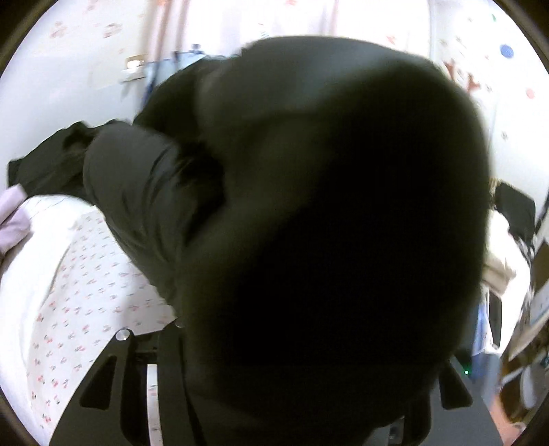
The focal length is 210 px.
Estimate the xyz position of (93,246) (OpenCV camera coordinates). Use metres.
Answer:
(-0.431, 0.041, 0.366)

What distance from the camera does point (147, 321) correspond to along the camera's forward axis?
263 millimetres

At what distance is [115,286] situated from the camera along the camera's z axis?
0.988 feet

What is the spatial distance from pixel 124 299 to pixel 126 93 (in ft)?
3.84

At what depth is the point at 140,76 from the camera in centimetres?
74.6

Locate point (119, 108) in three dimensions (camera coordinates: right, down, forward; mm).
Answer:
(-887, -688, 811)

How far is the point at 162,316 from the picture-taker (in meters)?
0.28

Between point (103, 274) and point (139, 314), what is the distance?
0.467ft

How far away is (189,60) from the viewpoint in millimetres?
699

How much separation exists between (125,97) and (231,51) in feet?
2.12

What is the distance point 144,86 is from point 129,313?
105.9 cm

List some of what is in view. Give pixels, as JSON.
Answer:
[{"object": "bed", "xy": [69, 274]}]

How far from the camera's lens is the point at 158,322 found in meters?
0.27

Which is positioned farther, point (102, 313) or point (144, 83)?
point (144, 83)

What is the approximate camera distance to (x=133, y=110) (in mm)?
851

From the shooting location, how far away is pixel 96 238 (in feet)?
1.28
